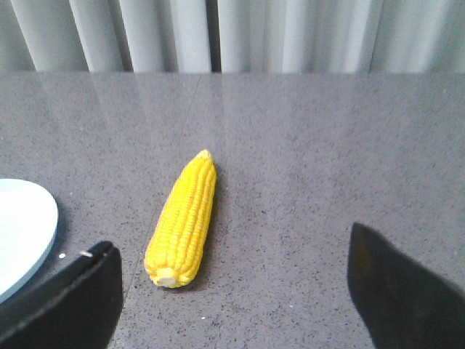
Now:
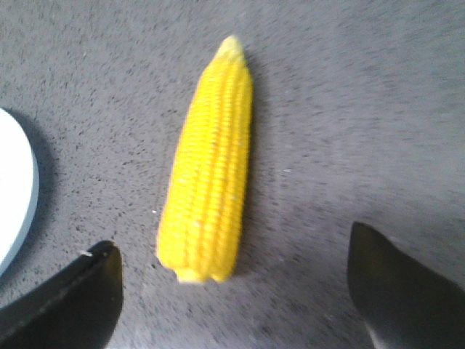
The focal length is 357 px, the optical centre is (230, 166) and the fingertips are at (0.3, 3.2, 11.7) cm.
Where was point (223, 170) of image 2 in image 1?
[195, 212]
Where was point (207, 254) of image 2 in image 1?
[181, 255]
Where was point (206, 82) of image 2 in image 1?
[187, 168]
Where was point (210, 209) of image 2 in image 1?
[185, 231]
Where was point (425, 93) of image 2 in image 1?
[323, 188]
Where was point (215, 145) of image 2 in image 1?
[191, 198]
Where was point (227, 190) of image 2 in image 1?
[196, 223]
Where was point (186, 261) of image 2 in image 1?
[166, 260]
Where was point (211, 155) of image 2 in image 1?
[188, 203]
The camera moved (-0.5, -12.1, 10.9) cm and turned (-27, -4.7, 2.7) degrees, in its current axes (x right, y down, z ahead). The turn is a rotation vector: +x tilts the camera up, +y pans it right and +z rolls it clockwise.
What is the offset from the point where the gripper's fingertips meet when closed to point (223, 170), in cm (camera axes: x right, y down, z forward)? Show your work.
In image 1: (195, 212)
Lens distortion: small
Without the rotation = (195, 212) rotated by (27, 4.7, -2.7) degrees = (222, 40)
Disparity in y = 40 - 170 = -130 px
Pixels from centre = 40 - 166 = -126 px
Depth = (focal length * move down - pixels from centre * move ahead) / disparity = (357 * (-12.1) - (-126) * 10.9) / (-130) = (-4319.7 - (-1373.4)) / (-130) = -2946.3 / (-130) = 22.7 cm
Right of the camera = (x - centre x) * depth / focal length = (223 - 230) * 22.7 / 357 = -0.4 cm
Down from the camera = (y - centre y) * depth / focal length = (170 - 166) * 22.7 / 357 = 0.3 cm
From the fingertips = (right, down, depth) - fingertips = (-0.4, 0.3, 22.7) - (0.3, 3.2, 11.7) = (-0.7, -2.9, 11.0) cm
Between the fingers? no
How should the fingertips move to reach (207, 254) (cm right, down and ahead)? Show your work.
In image 1: (181, 255)
Lens distortion: small
Without the rotation = (181, 255) rotated by (27, 4.7, -2.7) degrees = (211, 85)
Disparity in y = 85 - 254 = -169 px
Pixels from centre = 85 - 166 = -81 px
Depth = (focal length * move down - pixels from centre * move ahead) / disparity = (357 * (-12.1) - (-81) * 10.9) / (-169) = (-4319.7 - (-882.9)) / (-169) = -3436.8 / (-169) = 20.3 cm
Right of the camera = (x - centre x) * depth / focal length = (207 - 230) * 20.3 / 357 = -1.3 cm
Down from the camera = (y - centre y) * depth / focal length = (254 - 166) * 20.3 / 357 = 5.0 cm
From the fingertips = (right, down, depth) - fingertips = (-1.3, 5.0, 20.3) - (0.3, 3.2, 11.7) = (-1.6, 1.8, 8.6) cm
Between the fingers? no
